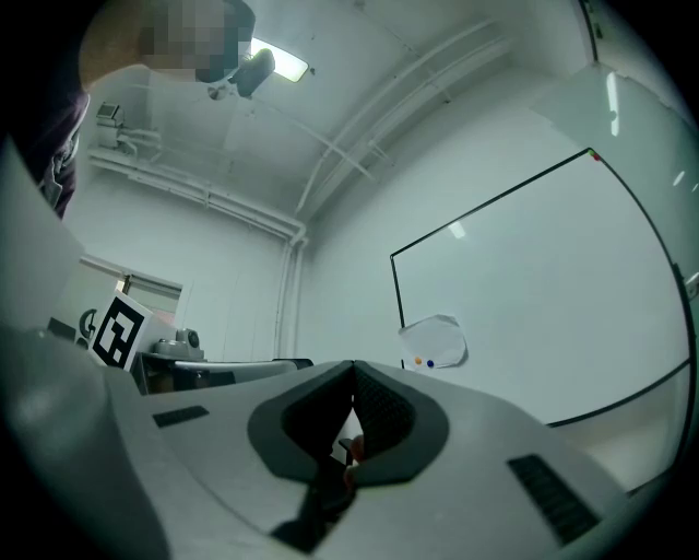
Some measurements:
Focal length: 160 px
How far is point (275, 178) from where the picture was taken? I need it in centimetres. Point (275, 178) sits about 226.0 centimetres away.
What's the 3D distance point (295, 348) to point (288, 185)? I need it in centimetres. It's about 248.3 centimetres.
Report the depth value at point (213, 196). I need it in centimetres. Depth: 160.2 centimetres.
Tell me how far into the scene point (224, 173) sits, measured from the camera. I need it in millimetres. 1935 millimetres.
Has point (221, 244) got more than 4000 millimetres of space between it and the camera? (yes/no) no
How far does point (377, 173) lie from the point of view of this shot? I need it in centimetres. About 192.0 centimetres from the camera.
